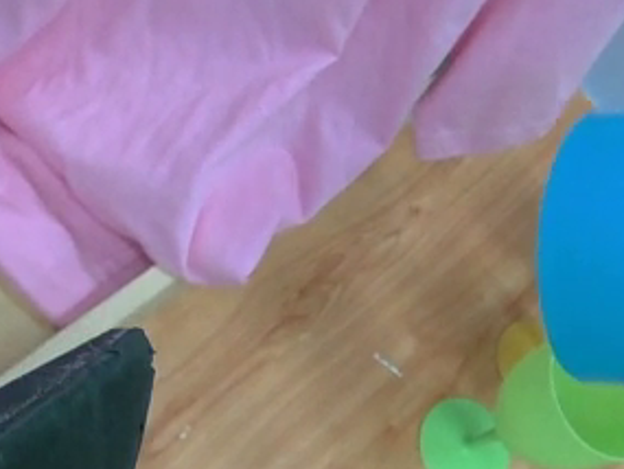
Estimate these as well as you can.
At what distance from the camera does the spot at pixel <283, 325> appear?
Depth: 60.5 cm.
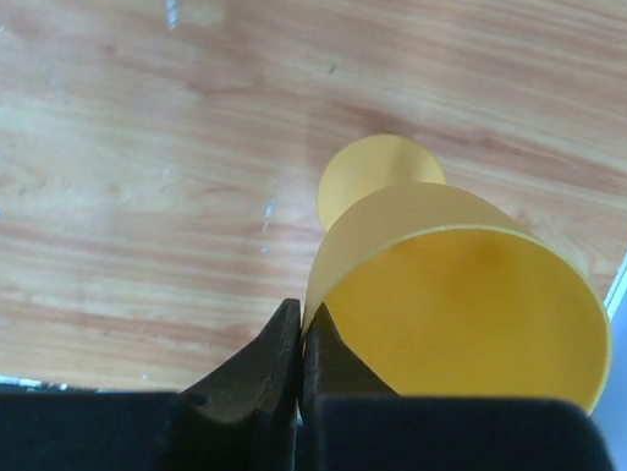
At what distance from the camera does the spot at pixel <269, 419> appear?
Depth: 6.4 cm.
